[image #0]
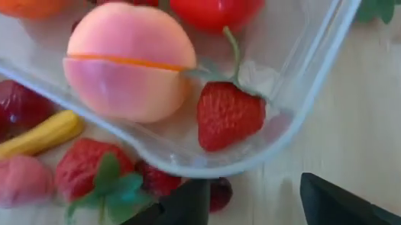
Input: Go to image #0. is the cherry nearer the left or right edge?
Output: left
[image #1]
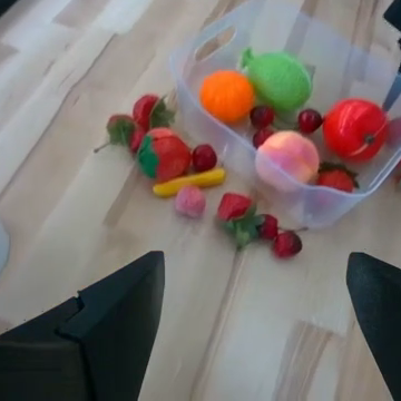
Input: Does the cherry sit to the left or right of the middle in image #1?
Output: right
